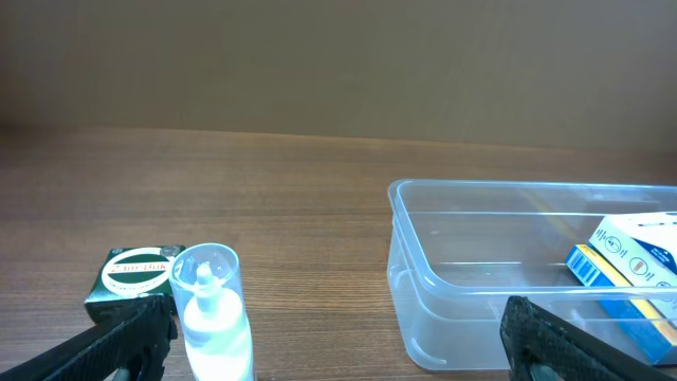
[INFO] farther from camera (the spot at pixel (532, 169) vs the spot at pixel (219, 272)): the spot at pixel (532, 169)
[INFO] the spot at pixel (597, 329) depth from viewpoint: 9.8 inches
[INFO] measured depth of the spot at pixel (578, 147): 25.9 inches
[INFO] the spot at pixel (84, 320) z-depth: 10.8 inches
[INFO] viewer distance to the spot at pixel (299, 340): 10.8 inches
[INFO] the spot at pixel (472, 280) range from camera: 13.6 inches
